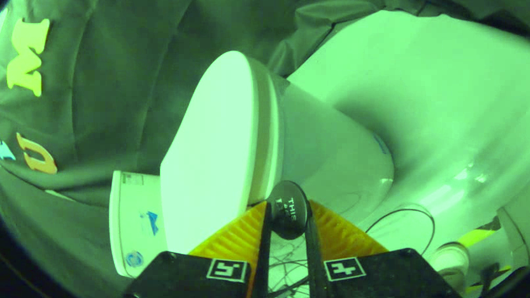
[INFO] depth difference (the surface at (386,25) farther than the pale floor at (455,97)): 6.5 inches.
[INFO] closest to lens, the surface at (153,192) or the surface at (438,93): The surface at (438,93).
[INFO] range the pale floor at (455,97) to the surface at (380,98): 8.4 inches.
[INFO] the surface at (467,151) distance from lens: 11.1 inches.
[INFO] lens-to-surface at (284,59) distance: 36.4 inches.
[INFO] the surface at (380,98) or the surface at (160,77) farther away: The surface at (160,77).
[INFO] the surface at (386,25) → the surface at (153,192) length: 36.3 inches.
